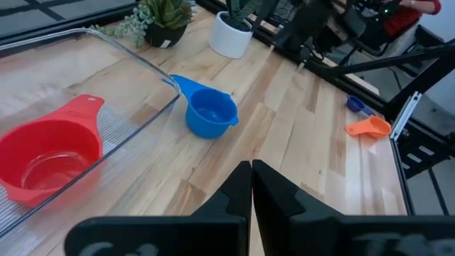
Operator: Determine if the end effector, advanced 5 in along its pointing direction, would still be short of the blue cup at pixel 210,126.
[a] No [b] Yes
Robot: b
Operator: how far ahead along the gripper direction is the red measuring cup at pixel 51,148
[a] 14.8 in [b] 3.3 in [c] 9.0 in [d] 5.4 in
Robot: d
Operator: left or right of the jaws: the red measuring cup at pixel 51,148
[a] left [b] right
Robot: a
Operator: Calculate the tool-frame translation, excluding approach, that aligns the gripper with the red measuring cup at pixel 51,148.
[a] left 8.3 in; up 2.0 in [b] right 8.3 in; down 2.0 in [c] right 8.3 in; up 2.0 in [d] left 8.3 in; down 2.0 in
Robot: d
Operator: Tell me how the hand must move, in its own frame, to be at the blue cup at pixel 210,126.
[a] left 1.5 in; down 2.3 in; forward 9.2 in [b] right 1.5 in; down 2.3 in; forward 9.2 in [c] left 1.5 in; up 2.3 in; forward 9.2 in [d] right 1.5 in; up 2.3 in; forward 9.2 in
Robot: a
